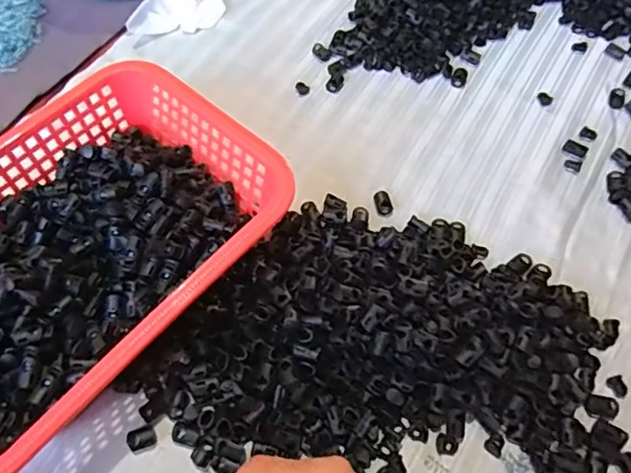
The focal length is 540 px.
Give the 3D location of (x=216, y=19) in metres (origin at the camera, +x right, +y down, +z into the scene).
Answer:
(-0.114, -0.246, 0.587)

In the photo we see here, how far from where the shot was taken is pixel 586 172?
0.52m

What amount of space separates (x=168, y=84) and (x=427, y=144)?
0.25 m

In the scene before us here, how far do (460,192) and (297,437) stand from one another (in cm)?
26.0

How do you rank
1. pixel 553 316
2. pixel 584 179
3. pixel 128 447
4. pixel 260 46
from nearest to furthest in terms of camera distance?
pixel 128 447, pixel 553 316, pixel 584 179, pixel 260 46

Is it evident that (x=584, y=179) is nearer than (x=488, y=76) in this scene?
Yes

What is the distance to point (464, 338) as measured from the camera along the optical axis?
412mm

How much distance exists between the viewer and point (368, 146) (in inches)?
20.70

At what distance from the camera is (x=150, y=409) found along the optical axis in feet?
1.31

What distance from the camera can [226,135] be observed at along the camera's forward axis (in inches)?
16.89

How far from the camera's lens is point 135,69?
0.45 meters

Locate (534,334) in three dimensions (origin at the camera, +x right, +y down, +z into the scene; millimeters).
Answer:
(154, 68, 420)

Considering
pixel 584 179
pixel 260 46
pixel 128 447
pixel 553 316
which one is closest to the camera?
pixel 128 447

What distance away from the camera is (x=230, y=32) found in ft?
1.91

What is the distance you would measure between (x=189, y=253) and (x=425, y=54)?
334 millimetres

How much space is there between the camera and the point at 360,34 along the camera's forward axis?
1.909 feet

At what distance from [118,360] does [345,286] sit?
171 mm

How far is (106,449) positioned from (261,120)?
31.4cm

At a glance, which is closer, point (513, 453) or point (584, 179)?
point (513, 453)

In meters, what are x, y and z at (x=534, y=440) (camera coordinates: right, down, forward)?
(0.146, 0.137, 0.406)

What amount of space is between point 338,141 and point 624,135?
265mm

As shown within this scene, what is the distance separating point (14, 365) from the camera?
1.163 feet
